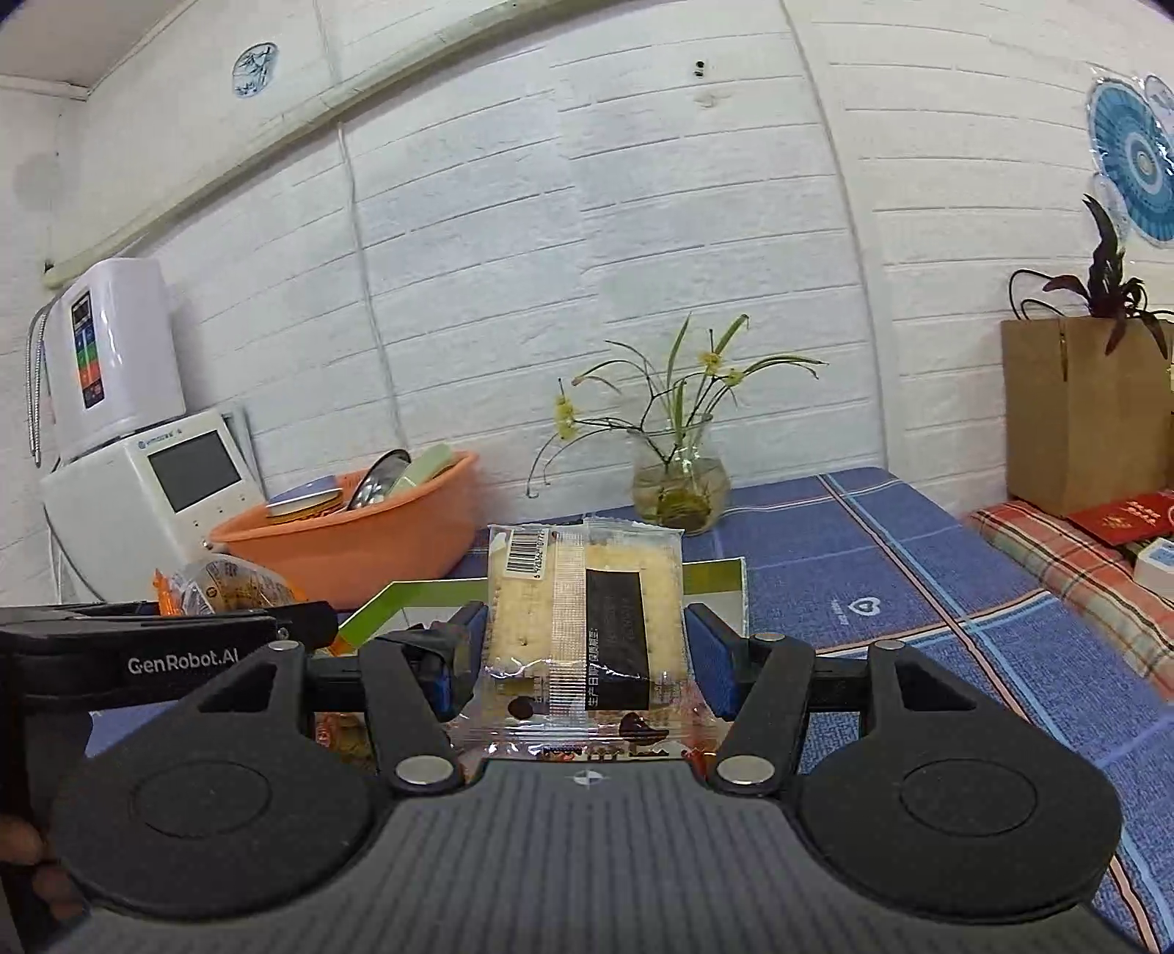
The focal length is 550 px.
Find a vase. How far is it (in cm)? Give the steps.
Location: (679, 481)
Edge pixels: (670, 429), (688, 534)
Size in pixels = √((688 - 670)² + (534 - 429)²) = 107 px
True size ≈ 11.6 cm
Distance from the camera = focal length × true size / size in pixels = 550 × 11.6 / 107 = 59.6 cm
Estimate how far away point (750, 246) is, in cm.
63.2
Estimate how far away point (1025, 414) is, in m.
0.572
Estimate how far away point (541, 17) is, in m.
0.554
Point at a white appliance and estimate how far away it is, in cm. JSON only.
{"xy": [132, 508], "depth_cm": 58.7}
